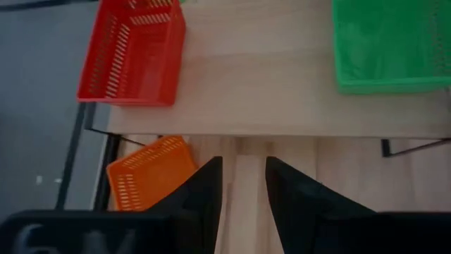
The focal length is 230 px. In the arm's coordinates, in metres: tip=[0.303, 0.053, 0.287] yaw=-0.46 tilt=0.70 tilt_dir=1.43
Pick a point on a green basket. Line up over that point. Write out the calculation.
Green basket: pixel (392, 34)
Going straight down, the gripper lands at: (272, 188)
Gap right in the image ≈ 0.143 m
Gap up in the image ≈ 0.162 m
Image right, in the arm's axes = (cos(yaw), sin(yaw)) = (cos(-0.46), sin(-0.46)) = (0.896, -0.444)
Image up, in the arm's axes = (-sin(yaw), cos(yaw)) = (0.444, 0.896)
Move = gap right × image right + gap up × image up = 0.143 × (0.896, -0.444) + 0.162 × (0.444, 0.896) = (0.200, 0.082) m
Goal = tip + move = (0.303, 0.053) + (0.200, 0.082) = (0.503, 0.135) m
Length of the move = √(0.200² + 0.082²) = 0.216 m
Lined up to begin with (within 0.02 m)? 0.216 ≥ 0.02, so no
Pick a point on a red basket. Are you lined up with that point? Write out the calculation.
Red basket: pixel (134, 59)
Going straight down, the gripper lands at: (272, 188)
Gap right in the image ≈ -0.180 m
Gap up in the image ≈ 0.176 m
Image right, in the arm's axes = (cos(yaw), sin(yaw)) = (cos(-0.46), sin(-0.46)) = (0.896, -0.444)
Image up, in the arm's axes = (-sin(yaw), cos(yaw)) = (0.444, 0.896)
Move = gap right × image right + gap up × image up = -0.180 × (0.896, -0.444) + 0.176 × (0.444, 0.896) = (-0.083, 0.238) m
Goal = tip + move = (0.303, 0.053) + (-0.083, 0.238) = (0.220, 0.291) m
Length of the move = √((-0.083)² + 0.238²) = 0.252 m
Lined up (within 0.02 m)? 0.252 ≥ 0.02, so no
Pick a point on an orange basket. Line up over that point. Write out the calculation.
Orange basket: pixel (148, 175)
Going straight down, the gripper lands at: (272, 188)
Gap right in the image ≈ -0.244 m
Gap up in the image ≈ 0.035 m
Image right, in the arm's axes = (cos(yaw), sin(yaw)) = (cos(-0.46), sin(-0.46)) = (0.896, -0.444)
Image up, in the arm's axes = (-sin(yaw), cos(yaw)) = (0.444, 0.896)
Move = gap right × image right + gap up × image up = -0.244 × (0.896, -0.444) + 0.035 × (0.444, 0.896) = (-0.203, 0.140) m
Goal = tip + move = (0.303, 0.053) + (-0.203, 0.140) = (0.100, 0.193) m
Length of the move = √((-0.203)² + 0.140²) = 0.247 m
Lined up to begin with (within 0.02 m)? 0.247 ≥ 0.02, so no
